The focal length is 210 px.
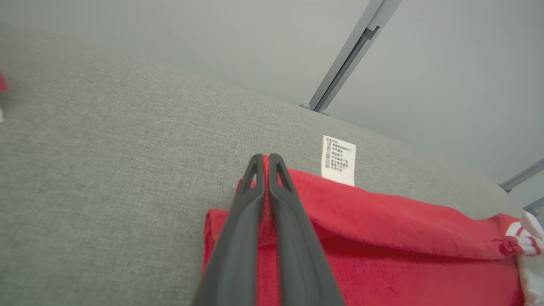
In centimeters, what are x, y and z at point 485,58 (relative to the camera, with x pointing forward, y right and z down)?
(55.6, 61.2, -25.6)

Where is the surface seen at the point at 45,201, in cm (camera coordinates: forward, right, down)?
(11.3, -13.0, 3.1)

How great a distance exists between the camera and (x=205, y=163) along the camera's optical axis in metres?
0.173

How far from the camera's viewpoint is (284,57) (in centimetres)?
55.2

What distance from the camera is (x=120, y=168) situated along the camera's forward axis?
14.3 cm

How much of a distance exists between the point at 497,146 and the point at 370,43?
2.480ft

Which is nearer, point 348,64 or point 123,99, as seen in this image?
point 123,99

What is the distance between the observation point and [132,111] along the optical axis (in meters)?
0.187

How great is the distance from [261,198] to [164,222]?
87 millimetres

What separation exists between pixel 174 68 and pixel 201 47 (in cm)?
28.6

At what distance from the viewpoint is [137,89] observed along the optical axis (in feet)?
0.700

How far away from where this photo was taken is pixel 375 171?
263 mm

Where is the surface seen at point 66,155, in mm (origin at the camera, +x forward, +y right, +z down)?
(136, -139, 5)

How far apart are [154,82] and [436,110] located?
815 mm

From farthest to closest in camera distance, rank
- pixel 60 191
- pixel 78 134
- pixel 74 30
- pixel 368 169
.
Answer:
pixel 74 30
pixel 368 169
pixel 78 134
pixel 60 191

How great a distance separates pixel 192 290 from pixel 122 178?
0.086 m

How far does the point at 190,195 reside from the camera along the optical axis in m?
0.148

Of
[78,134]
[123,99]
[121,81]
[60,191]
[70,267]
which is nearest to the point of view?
[70,267]

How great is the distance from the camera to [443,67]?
576 millimetres

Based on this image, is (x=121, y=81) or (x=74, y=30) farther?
(x=74, y=30)

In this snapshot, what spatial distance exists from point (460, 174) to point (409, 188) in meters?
0.233

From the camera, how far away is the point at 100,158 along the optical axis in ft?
0.468

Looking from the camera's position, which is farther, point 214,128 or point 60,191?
point 214,128
